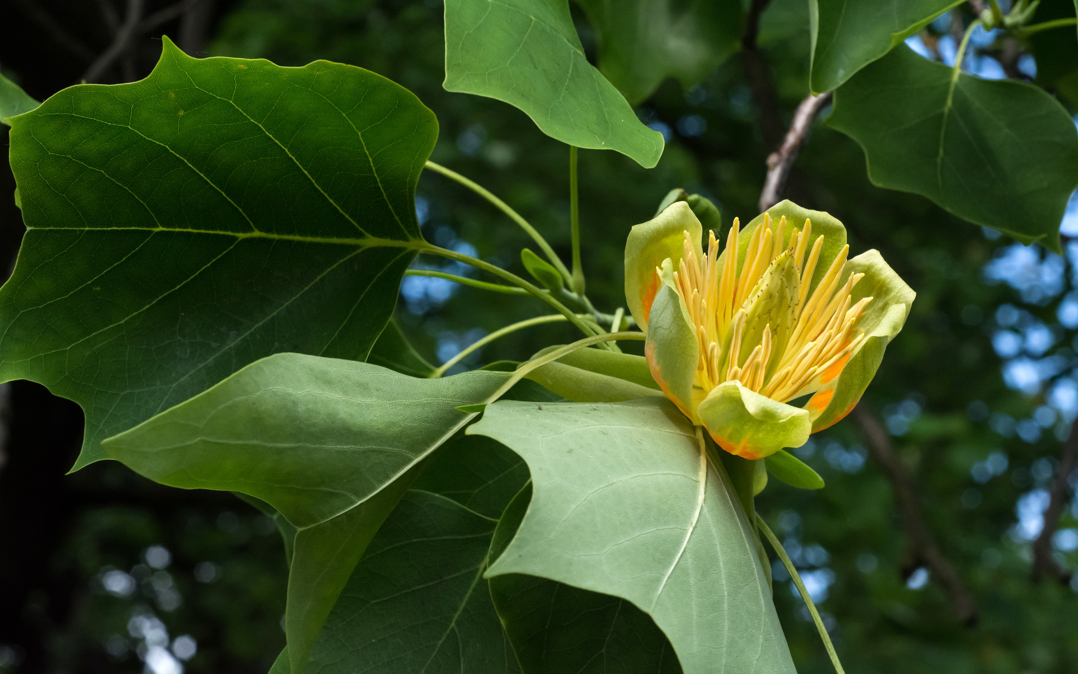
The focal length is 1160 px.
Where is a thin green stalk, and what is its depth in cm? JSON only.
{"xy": [511, 280], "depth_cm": 25.5}
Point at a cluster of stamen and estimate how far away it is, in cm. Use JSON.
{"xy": [788, 314], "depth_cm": 22.9}
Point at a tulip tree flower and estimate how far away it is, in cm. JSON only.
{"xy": [761, 322], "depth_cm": 22.9}
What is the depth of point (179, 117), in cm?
21.4
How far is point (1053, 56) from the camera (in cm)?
34.1
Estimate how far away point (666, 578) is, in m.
0.178
